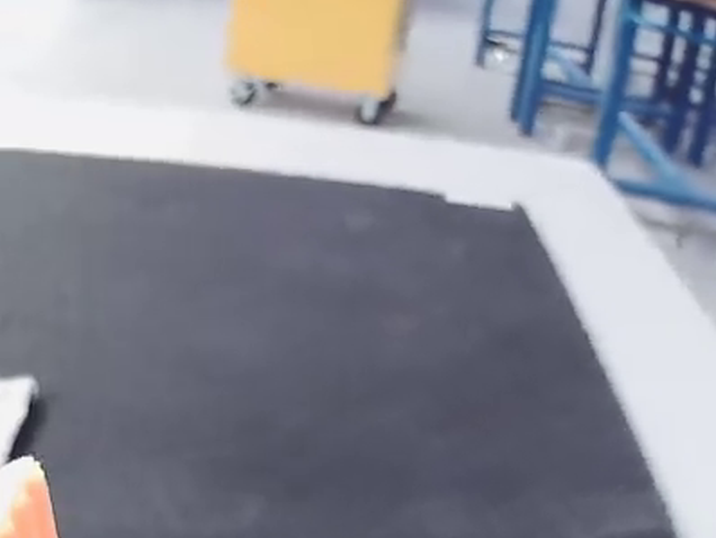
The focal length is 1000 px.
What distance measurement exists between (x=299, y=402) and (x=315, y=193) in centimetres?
36.6

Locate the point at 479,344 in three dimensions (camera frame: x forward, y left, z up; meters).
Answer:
(0.656, -0.080, -0.050)

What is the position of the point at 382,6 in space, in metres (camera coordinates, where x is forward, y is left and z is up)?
(3.285, -0.075, 0.903)

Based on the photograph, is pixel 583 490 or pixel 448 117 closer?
pixel 583 490

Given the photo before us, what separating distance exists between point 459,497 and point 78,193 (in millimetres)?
469

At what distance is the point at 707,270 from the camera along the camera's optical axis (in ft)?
8.97

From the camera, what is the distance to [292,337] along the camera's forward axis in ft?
2.04

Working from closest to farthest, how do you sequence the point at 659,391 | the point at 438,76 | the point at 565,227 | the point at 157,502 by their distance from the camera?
the point at 157,502
the point at 659,391
the point at 565,227
the point at 438,76

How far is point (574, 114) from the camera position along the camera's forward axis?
4.03 m

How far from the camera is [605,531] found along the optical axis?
1.563ft

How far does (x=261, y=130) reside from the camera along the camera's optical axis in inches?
42.12

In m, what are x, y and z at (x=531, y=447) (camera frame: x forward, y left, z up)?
(0.544, -0.097, -0.099)

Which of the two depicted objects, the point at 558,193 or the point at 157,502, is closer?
the point at 157,502

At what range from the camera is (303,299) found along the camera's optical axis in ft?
2.22

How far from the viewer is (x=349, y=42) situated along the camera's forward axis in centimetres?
334.7

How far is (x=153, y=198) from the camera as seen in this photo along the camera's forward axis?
0.82 metres

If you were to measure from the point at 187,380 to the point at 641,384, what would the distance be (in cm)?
30.2

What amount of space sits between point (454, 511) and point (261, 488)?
0.10m

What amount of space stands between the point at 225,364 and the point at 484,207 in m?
0.41

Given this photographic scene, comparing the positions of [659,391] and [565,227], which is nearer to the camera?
[659,391]

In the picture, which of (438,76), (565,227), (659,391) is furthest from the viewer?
(438,76)

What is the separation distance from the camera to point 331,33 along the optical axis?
3.35m

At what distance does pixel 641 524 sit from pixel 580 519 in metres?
0.03
